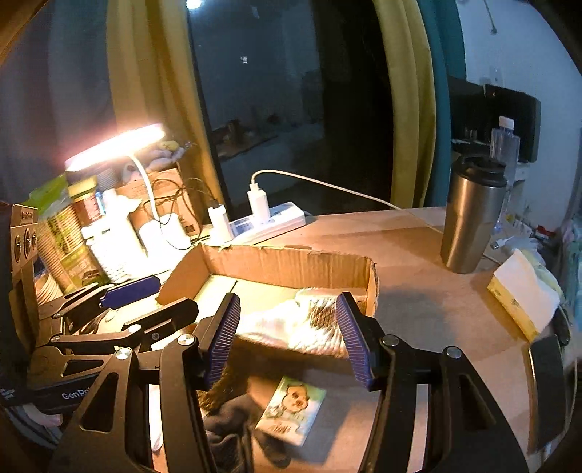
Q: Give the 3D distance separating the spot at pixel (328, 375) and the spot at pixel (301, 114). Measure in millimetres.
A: 798 millimeters
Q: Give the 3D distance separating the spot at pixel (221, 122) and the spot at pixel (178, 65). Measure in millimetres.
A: 310 millimeters
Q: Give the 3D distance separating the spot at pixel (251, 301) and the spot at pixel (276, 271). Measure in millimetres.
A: 57 millimeters
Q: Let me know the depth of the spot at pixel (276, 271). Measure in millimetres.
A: 309 millimeters
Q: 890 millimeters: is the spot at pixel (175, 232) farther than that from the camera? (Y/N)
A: N
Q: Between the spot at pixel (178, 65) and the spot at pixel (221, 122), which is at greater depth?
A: The spot at pixel (221, 122)
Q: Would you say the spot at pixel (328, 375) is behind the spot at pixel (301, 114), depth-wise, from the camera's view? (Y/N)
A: N
